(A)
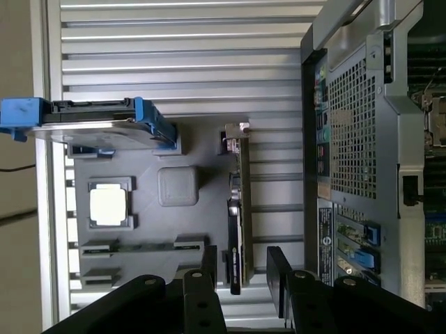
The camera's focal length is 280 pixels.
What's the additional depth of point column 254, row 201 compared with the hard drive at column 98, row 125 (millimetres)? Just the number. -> 154
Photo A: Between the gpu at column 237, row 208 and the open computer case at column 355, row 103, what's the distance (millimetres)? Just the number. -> 141
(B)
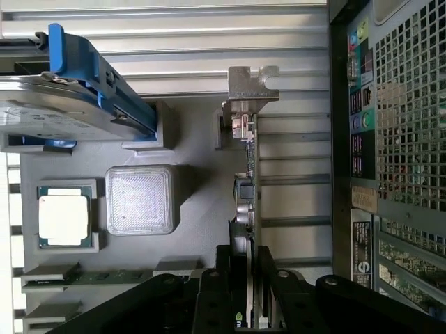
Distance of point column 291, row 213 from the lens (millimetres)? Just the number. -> 257
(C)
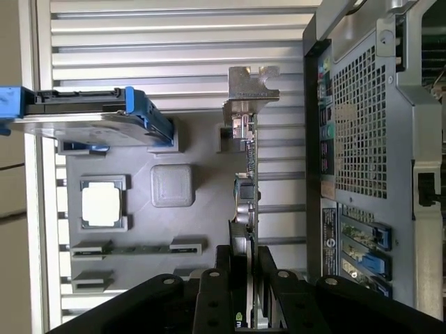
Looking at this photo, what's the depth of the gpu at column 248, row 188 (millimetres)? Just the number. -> 170
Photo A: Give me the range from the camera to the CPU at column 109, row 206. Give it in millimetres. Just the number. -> 324
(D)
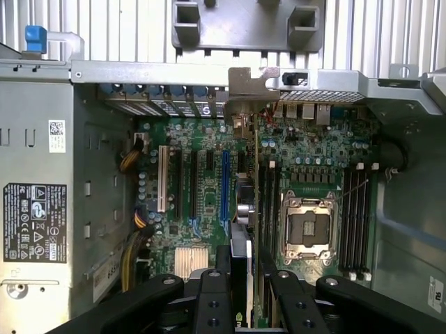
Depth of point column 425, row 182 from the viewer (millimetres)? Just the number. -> 285
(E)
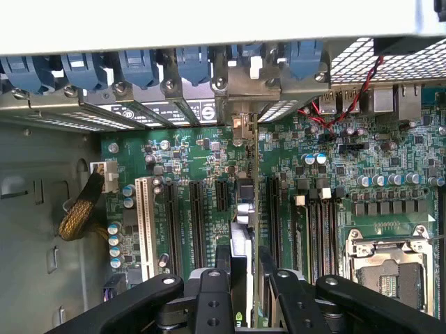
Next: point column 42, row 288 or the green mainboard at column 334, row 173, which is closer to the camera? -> point column 42, row 288
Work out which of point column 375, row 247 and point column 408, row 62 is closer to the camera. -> point column 408, row 62
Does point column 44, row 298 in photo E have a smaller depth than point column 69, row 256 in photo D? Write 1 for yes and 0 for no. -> 1
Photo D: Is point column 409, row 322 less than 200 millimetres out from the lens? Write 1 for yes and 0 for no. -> 1
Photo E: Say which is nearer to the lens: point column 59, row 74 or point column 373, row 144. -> point column 59, row 74
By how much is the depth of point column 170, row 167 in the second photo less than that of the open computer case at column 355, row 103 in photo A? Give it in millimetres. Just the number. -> 112
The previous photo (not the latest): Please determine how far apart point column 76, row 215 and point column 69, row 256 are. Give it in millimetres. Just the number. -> 34
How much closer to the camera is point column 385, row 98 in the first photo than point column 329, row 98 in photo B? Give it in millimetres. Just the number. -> 66
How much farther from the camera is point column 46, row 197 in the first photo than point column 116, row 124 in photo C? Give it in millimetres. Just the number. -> 157
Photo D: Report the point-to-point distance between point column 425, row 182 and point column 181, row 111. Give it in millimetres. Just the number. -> 272
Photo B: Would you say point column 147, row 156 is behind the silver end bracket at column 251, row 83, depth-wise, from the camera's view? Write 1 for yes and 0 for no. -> 1
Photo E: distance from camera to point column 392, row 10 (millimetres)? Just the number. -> 69
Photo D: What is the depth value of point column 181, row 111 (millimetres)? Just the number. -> 313
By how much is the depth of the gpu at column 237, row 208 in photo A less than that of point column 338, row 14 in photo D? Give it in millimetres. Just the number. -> 105
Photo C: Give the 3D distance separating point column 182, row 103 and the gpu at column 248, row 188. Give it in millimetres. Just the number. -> 193
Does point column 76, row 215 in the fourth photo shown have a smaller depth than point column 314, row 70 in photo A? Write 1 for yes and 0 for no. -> 1
